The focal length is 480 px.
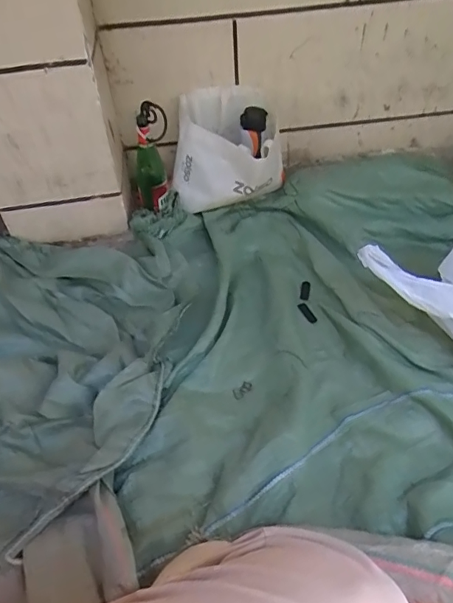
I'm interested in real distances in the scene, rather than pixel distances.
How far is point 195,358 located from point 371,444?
337mm

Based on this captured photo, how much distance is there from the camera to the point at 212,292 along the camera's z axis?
98.6cm

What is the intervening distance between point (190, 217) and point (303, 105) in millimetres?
508

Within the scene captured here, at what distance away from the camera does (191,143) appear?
1.087m

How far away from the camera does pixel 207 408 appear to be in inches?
32.29

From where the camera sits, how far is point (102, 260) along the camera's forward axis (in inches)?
40.03

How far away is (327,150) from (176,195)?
0.522 metres

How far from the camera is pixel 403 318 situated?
930 millimetres

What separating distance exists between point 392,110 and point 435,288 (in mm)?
777

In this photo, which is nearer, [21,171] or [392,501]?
[392,501]

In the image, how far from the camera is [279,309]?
38.48 inches

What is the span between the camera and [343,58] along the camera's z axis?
4.268ft

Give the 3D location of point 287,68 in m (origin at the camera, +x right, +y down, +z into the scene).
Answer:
(0.164, -0.628, 1.288)

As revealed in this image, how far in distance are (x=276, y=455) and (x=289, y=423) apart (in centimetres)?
5.9

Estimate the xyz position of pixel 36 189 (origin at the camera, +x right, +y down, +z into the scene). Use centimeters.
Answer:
(-40.4, -23.9, 101.7)

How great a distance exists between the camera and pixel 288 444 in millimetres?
739

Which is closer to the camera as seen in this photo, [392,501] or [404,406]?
[392,501]

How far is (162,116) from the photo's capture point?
1084mm

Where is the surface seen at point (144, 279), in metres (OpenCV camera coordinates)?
(-0.171, -0.047, 1.007)

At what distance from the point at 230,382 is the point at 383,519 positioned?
13.02 inches

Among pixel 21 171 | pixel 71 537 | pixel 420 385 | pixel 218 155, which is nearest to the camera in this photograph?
pixel 71 537

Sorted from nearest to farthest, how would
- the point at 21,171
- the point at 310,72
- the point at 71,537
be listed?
the point at 71,537
the point at 21,171
the point at 310,72

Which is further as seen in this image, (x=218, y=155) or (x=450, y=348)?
(x=218, y=155)
